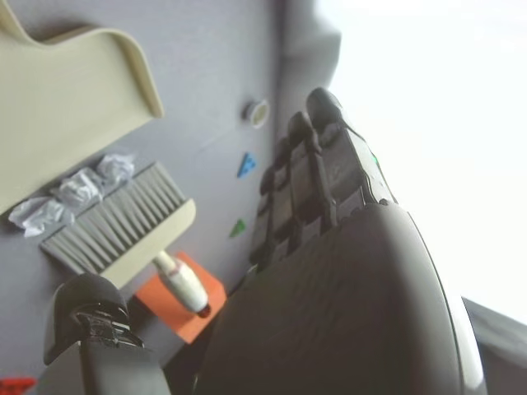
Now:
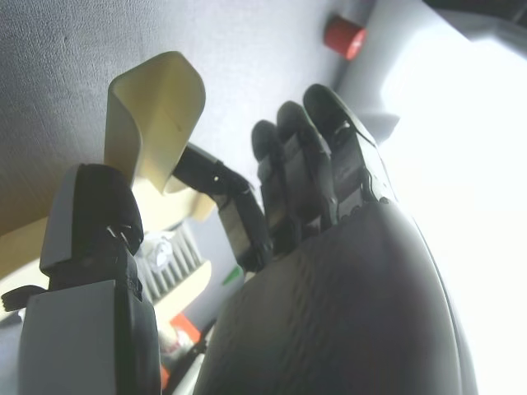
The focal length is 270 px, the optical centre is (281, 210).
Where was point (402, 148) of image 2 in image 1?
[357, 66]
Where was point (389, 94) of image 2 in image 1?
[330, 13]
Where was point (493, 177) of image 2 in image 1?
[444, 72]
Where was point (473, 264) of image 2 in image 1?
[456, 173]
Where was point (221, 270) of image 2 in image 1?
[221, 220]
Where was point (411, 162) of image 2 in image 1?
[369, 79]
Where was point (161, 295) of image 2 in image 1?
[151, 225]
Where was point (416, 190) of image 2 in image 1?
[382, 108]
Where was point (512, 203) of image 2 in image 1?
[470, 96]
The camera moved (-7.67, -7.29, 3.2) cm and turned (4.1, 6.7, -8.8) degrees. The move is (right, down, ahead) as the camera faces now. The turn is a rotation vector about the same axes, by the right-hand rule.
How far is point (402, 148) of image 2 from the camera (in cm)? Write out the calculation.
Match in image 1: (357, 66)
Lens distortion: small
With the camera's turn undone = (357, 66) rotated by (-4.1, -6.7, 8.8) degrees = (340, 104)
Parallax in x = 340 - 402 = -62 px
Pixels from centre = 340 - 281 = 59 px
Depth = (focal length * move right - pixels from centre * move ahead) / parallax = (270 * (-7.67) - 59 * 3.2) / (-62) = (-2070.9 - 188.8) / (-62) = -2259.7 / (-62) = 36.4 cm
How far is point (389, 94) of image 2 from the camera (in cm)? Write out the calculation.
Match in image 1: (330, 13)
Lens distortion: small
With the camera's turn undone = (330, 13) rotated by (-4.1, -6.7, 8.8) degrees = (323, 51)
Parallax in x = 323 - 389 = -66 px
Pixels from centre = 323 - 281 = 42 px
Depth = (focal length * move right - pixels from centre * move ahead) / parallax = (270 * (-7.67) - 42 * 3.2) / (-66) = (-2070.9 - 134.4) / (-66) = -2205.3 / (-66) = 33.4 cm
